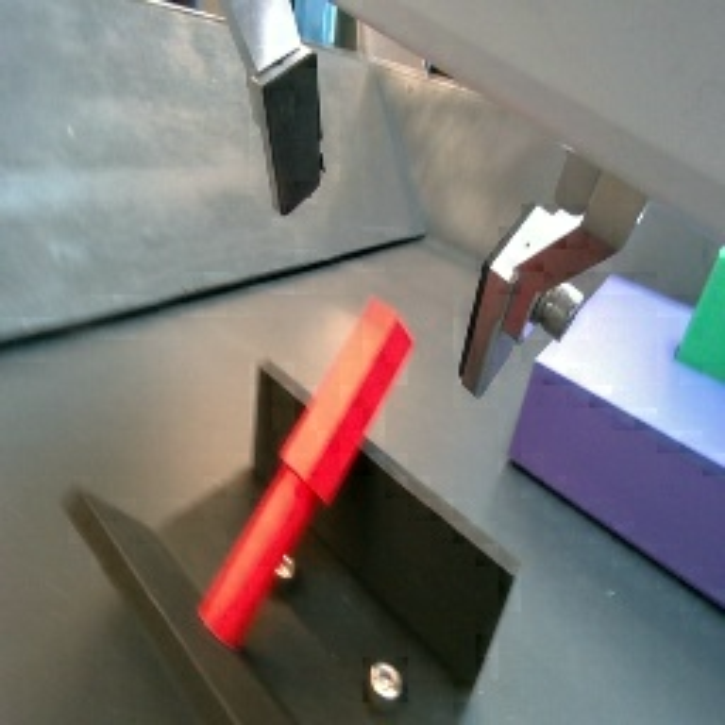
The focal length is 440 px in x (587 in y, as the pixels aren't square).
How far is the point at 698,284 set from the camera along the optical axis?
434 mm

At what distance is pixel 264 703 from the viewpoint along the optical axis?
0.409 feet

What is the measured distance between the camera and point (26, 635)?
0.474 ft

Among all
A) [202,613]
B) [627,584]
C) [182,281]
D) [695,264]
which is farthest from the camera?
[695,264]

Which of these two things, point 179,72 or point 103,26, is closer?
point 103,26

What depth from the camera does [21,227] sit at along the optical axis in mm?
264

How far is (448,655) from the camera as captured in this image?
0.514ft

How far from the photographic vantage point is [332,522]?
0.597ft

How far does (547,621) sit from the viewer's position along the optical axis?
0.620ft

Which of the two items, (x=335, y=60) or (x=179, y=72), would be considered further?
(x=335, y=60)

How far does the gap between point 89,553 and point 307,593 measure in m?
0.085

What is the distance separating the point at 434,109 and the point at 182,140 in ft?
1.121

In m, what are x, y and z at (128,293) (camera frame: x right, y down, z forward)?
(-0.153, -0.035, 0.298)

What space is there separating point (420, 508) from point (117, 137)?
1.006 feet

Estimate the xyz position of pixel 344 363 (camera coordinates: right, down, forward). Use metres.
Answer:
(-0.004, 0.001, 0.157)

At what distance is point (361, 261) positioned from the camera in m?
0.476

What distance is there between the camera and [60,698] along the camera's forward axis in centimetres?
13.4

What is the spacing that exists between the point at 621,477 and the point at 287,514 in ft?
0.587

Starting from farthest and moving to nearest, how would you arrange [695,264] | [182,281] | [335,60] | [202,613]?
1. [335,60]
2. [695,264]
3. [182,281]
4. [202,613]

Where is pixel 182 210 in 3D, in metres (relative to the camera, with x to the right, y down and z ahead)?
(-0.134, -0.088, 0.343)

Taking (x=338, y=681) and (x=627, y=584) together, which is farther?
(x=627, y=584)

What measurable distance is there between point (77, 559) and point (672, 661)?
245 mm

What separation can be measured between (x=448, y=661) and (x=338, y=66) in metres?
0.528
